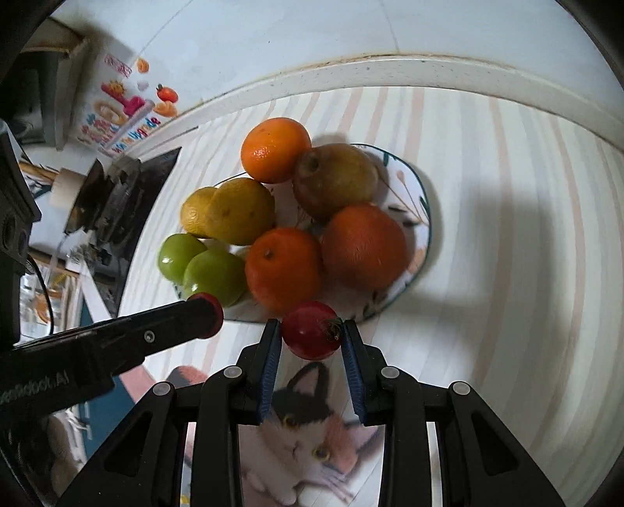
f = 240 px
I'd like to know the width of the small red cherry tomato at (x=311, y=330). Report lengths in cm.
The small red cherry tomato at (x=311, y=330): about 2.9 cm.
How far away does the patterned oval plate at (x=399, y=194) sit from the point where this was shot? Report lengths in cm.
The patterned oval plate at (x=399, y=194) sits about 17.5 cm away.
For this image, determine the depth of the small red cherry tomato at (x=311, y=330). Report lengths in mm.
Depth: 110 mm.
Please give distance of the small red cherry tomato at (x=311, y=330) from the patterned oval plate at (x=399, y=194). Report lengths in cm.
I get 12.9 cm.
